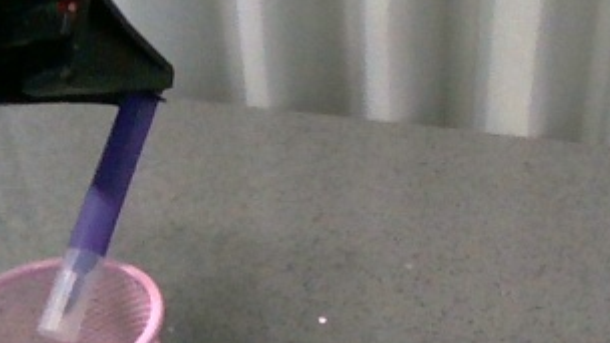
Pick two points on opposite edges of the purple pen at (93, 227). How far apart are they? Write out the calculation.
Real size ≈ 10.3 cm
Endpoints: (55, 337), (140, 95)
Apparent size = √((140 − 55)² + (337 − 95)²) = 256 px
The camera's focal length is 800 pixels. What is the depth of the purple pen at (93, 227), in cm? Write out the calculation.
Depth = focal length × real size ÷ apparent size = 800 × 10.3 ÷ 256 = 32.2 cm
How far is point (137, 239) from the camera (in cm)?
53.6
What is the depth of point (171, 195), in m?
0.586
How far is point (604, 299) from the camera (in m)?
0.481
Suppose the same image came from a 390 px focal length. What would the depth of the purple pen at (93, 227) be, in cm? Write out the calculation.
Depth = focal length × real size ÷ apparent size = 390 × 10.3 ÷ 256 = 15.7 cm
